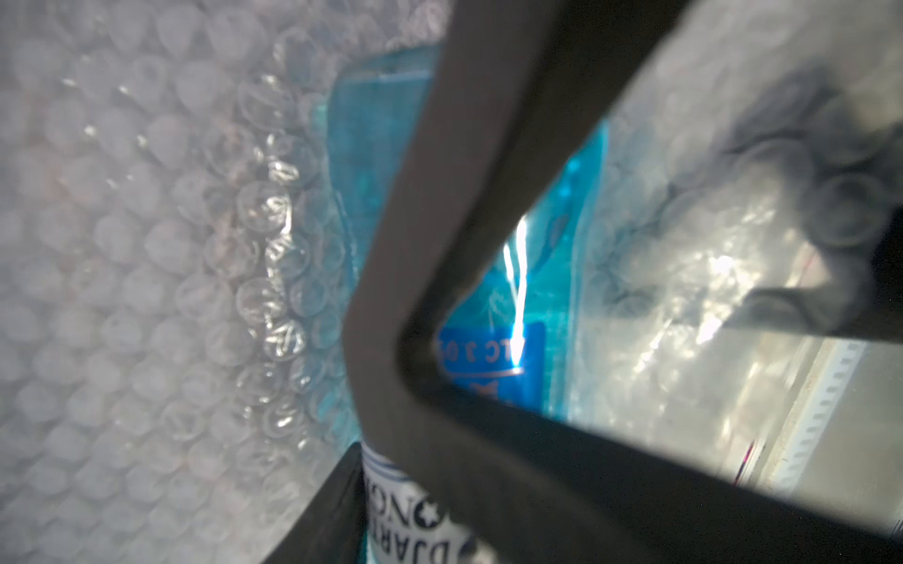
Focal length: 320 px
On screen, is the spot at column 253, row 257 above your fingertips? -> yes
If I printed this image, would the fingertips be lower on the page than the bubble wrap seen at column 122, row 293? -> yes
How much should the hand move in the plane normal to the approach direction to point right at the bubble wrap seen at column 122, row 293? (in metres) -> 0.081 m to the left, then 0.050 m up
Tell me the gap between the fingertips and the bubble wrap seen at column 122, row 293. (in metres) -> 0.095 m
